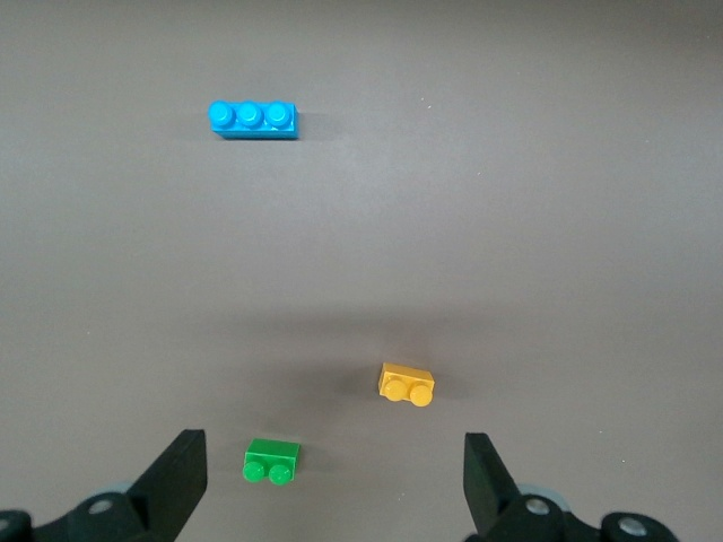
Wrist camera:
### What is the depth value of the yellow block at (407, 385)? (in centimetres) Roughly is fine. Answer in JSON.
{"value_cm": 53}

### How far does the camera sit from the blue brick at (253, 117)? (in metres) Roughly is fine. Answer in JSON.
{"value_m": 0.48}

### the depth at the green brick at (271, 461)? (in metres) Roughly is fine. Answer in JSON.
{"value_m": 0.53}

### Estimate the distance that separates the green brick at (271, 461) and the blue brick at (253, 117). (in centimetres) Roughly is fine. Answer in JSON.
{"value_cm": 40}

